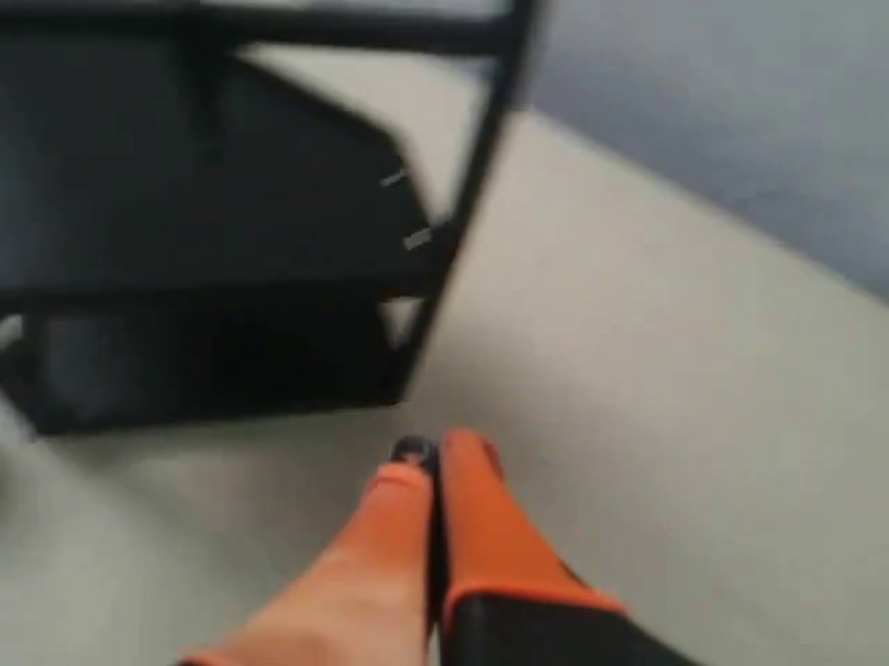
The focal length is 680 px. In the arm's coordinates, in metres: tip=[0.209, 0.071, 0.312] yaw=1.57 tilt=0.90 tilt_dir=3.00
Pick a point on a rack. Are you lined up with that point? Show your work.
Rack: pixel (209, 208)
Where the gripper would land, going straight down: (322, 642)
Error right in the image ≈ -0.083 m
Error up in the image ≈ 0.177 m
Image right, in the arm's axes = (cos(yaw), sin(yaw)) = (cos(1.57), sin(1.57)) = (0.001, 1.000)
Image up, in the arm's axes = (-sin(yaw), cos(yaw)) = (-1.000, 0.001)
Move = error right · image right + error up · image up = -0.083 · (0.001, 1.000) + 0.177 · (-1.000, 0.001) = (-0.177, -0.083) m
Goal = tip + move = (0.209, 0.071) + (-0.177, -0.083) = (0.032, -0.012) m
Length of the move = √((-0.177)² + (-0.083)²) = 0.195 m
Lined up (within 0.02 m)? 0.195 ≥ 0.02, so no
